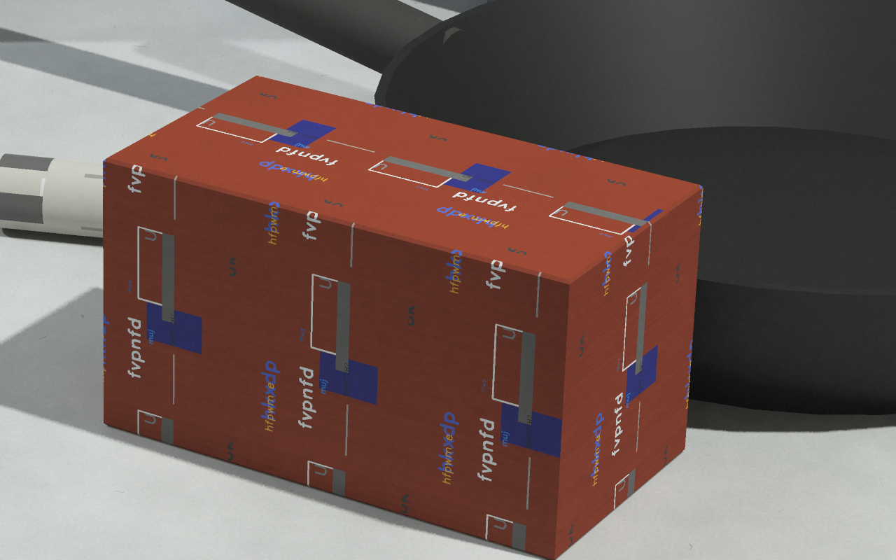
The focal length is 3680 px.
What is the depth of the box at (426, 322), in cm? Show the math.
Physical size ≈ 14.9 cm
Edge pixels: (103, 243), (689, 387)
Size in the image = √((689 − 103)² + (387 − 243)²) = 603 px
Depth = focal length × physical size / size in the image = 3680 × 14.9 / 603 = 90.9 cm
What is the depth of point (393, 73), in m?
1.034
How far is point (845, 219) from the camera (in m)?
1.055
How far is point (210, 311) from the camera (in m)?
0.896
